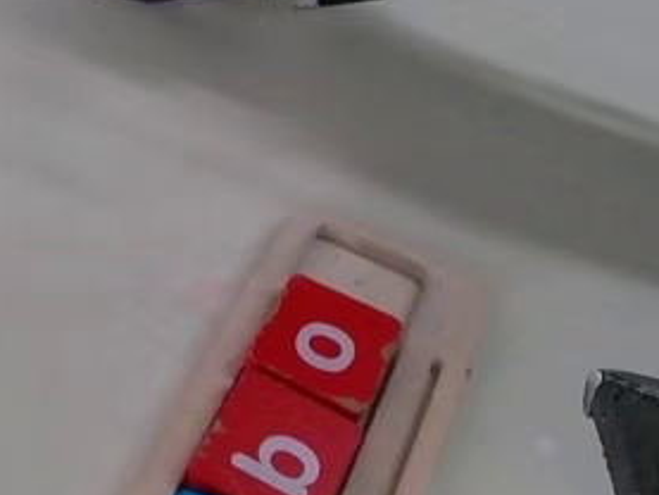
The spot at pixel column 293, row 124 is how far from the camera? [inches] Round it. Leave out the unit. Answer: 11
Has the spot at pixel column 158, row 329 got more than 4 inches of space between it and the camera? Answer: Yep
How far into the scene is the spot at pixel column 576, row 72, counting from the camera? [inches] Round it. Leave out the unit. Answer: 13
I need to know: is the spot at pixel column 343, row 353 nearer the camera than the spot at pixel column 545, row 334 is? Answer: Yep
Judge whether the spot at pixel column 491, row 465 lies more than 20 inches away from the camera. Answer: Nope
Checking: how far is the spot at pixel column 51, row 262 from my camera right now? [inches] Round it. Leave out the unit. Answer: 9
